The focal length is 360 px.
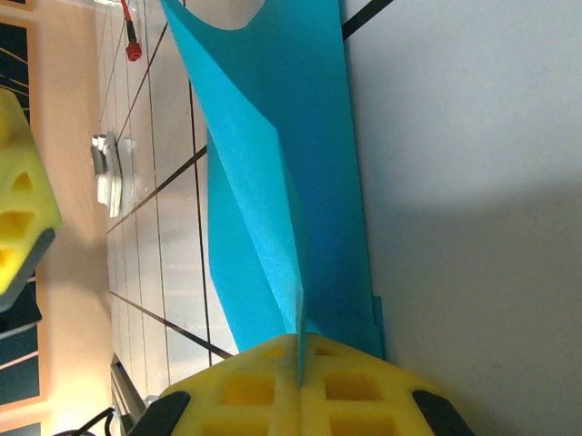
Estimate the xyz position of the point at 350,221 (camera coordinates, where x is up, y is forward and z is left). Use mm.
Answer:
(0, 87, -15)

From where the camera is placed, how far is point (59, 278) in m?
0.633

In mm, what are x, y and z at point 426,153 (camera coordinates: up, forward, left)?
(13, 71, -27)

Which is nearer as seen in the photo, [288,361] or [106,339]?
[288,361]

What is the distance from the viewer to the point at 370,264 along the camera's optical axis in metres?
0.086

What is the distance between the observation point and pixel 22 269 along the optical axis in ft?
0.346

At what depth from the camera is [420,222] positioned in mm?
73

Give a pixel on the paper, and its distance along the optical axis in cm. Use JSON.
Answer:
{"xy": [273, 182], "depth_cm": 9.0}

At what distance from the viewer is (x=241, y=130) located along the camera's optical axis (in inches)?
3.69

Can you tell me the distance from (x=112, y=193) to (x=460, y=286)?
444 mm

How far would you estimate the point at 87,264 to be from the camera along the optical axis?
2.157 feet

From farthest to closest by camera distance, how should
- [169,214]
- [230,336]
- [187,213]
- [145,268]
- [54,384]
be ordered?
[54,384] → [145,268] → [169,214] → [187,213] → [230,336]

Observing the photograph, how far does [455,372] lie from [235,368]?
4.3 cm

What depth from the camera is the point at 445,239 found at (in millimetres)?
69

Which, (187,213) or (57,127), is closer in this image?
(187,213)

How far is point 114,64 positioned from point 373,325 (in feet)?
1.637

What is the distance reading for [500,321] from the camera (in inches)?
2.37

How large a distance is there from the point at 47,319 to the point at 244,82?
692 millimetres
